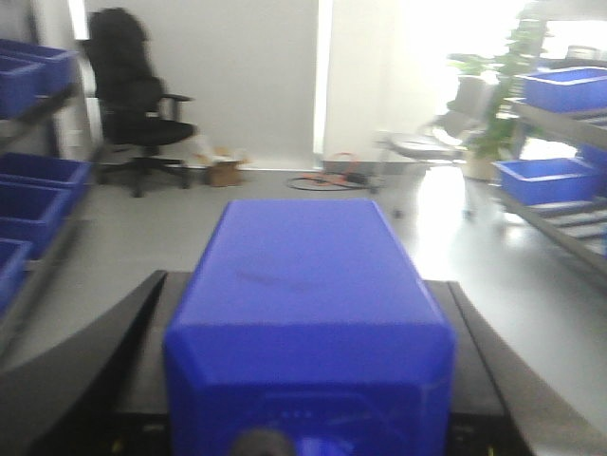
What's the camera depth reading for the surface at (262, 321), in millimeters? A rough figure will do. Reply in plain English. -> Roughly 74 millimetres from the viewpoint.
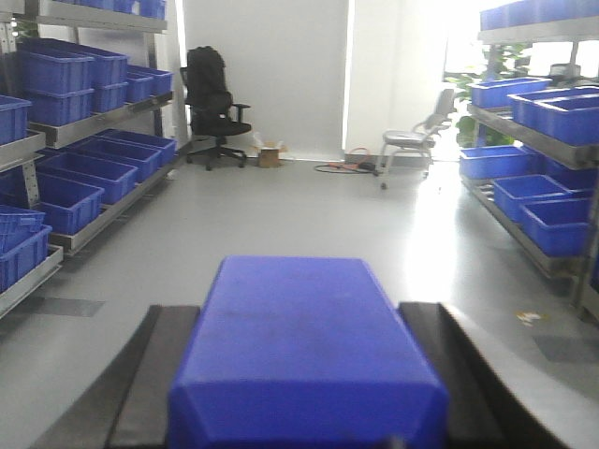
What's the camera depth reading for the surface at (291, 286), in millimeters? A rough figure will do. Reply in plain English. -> Roughly 104 millimetres from the viewpoint.
